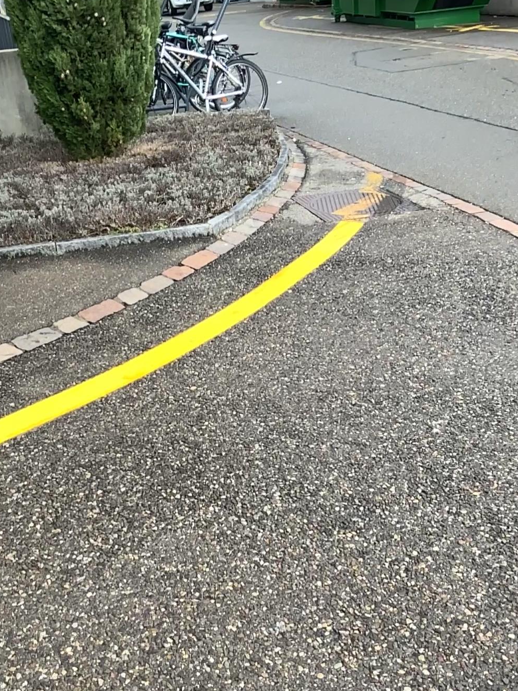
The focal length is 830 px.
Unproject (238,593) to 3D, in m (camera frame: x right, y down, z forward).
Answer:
(-0.06, 0.66, 2.18)

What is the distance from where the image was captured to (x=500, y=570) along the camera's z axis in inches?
87.6

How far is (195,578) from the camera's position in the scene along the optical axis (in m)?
2.24

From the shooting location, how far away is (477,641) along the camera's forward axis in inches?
78.5

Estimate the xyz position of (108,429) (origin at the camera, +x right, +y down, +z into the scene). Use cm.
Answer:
(-55, 31, 303)

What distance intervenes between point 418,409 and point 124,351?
131 centimetres

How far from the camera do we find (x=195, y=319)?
3.90 metres

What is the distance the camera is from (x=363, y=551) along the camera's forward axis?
2322mm

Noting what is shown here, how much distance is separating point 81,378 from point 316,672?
5.91 feet

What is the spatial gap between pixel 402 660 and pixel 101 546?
0.92 metres

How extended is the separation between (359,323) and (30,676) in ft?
7.53

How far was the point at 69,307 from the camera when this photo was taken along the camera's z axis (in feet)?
13.3

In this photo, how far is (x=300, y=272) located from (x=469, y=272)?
0.87m

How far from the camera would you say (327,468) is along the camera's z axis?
107 inches

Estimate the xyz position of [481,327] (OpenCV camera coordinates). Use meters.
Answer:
(0.98, -0.08, 3.73)

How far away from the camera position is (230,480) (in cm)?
268

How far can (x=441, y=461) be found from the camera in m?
2.74
